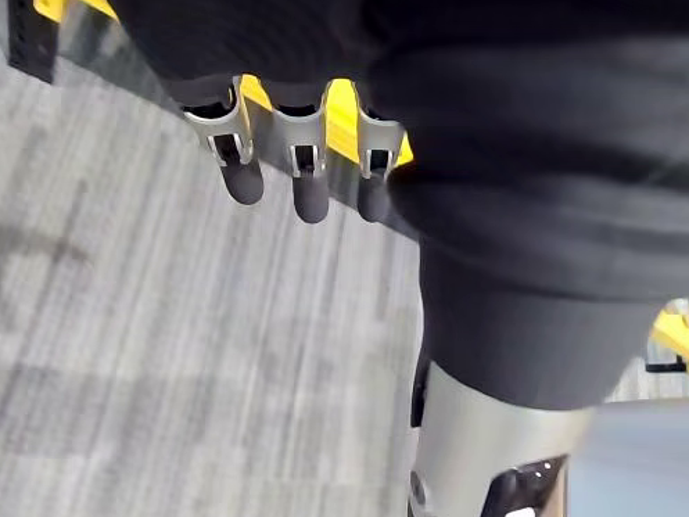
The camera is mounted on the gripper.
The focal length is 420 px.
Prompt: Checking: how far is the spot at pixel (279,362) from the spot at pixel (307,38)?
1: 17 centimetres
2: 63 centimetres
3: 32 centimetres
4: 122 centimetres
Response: 2

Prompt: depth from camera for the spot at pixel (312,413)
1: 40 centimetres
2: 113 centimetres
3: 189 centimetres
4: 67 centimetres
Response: 4

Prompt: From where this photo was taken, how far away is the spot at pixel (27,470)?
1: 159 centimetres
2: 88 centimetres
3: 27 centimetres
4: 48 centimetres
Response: 4

